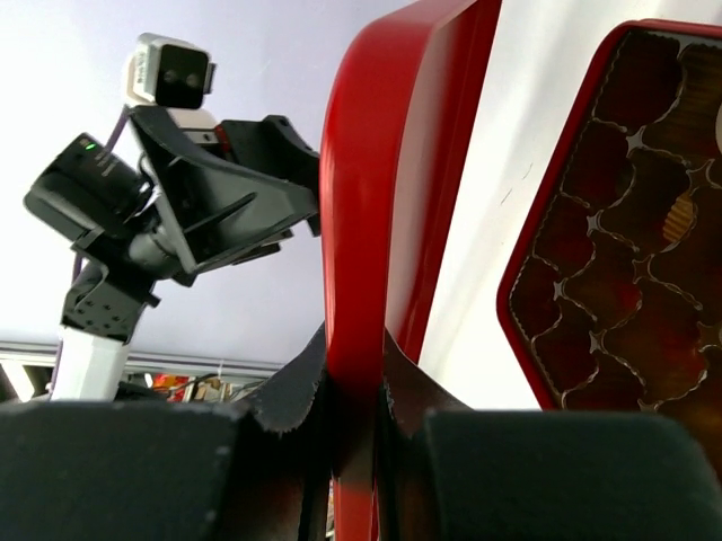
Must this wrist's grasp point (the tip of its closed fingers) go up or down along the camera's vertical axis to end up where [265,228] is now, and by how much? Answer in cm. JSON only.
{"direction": "up", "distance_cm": 4.1}

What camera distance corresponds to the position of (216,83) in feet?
1.902

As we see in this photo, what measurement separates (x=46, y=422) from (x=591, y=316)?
0.249m

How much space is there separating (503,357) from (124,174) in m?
0.350

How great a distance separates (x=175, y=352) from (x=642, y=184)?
87.9cm

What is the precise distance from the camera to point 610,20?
0.304 metres

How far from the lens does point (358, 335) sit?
9.0 cm

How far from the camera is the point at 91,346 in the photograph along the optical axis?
39.1 cm

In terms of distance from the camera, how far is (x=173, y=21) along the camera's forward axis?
55.6 centimetres

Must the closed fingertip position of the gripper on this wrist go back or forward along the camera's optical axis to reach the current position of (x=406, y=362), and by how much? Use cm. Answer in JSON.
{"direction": "back", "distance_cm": 5.0}

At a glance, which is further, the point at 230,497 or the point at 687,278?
the point at 687,278

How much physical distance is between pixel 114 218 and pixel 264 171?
11.3 cm

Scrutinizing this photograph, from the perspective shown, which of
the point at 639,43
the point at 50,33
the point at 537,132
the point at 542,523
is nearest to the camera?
the point at 542,523

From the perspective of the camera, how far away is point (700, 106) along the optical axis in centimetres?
18.8

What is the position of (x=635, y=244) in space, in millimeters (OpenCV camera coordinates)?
(134, -13, 214)

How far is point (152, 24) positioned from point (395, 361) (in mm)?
640

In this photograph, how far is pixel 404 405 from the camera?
0.075 m

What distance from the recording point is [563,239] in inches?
10.51

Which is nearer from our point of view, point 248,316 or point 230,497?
point 230,497

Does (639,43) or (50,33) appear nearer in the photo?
(639,43)

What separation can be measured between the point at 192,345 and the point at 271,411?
889 millimetres

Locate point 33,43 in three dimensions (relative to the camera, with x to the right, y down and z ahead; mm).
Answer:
(-424, -292, 564)

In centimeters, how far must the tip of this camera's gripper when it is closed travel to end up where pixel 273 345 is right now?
79.5

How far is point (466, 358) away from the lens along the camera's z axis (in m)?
0.494

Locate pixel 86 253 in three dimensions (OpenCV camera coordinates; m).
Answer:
(-0.209, -0.013, 0.331)

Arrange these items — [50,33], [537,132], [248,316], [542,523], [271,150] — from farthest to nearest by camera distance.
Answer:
[248,316] → [50,33] → [537,132] → [271,150] → [542,523]

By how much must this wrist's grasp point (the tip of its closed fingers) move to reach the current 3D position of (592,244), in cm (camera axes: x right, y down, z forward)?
(12.8, -3.2, 8.9)
